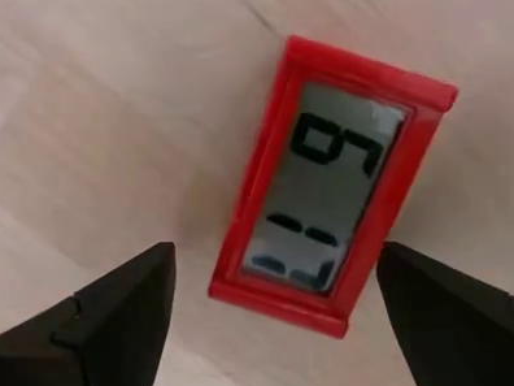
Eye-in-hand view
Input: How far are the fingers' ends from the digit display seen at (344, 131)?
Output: 1.5 inches
